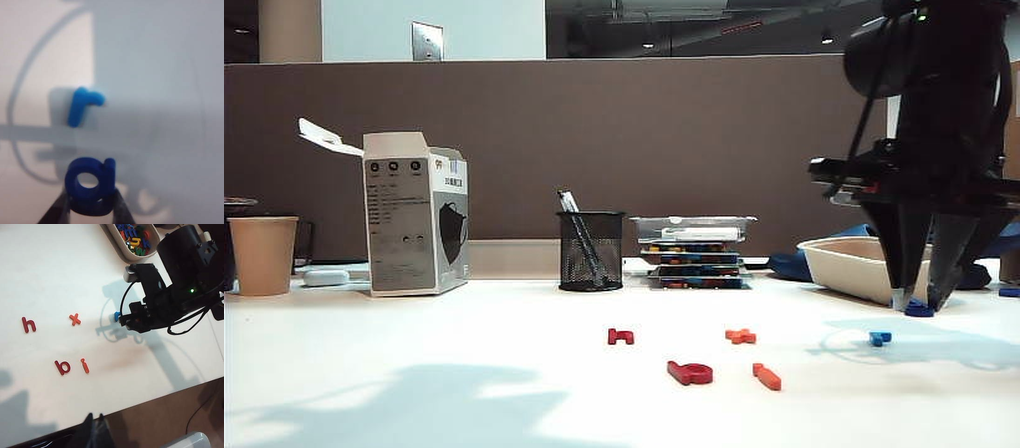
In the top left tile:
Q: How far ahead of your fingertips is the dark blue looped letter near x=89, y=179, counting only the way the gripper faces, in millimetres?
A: 33 mm
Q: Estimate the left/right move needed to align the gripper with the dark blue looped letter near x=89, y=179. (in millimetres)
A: 6 mm left
